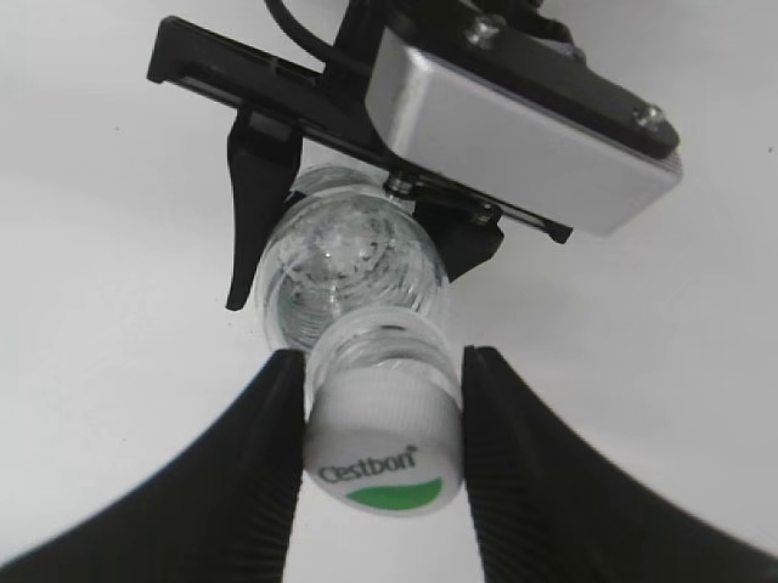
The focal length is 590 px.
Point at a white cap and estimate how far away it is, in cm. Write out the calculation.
Position in the image: (384, 430)
Edges: (305, 441), (461, 441)
Size in the image = 461 - 305 = 156 px
Real size: about 2.8 cm
Depth = focal length * real size / size in the image = 590 * 2.8 / 156 = 10.6 cm
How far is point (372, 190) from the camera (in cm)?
19.2
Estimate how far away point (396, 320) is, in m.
0.131
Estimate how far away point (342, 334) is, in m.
0.130
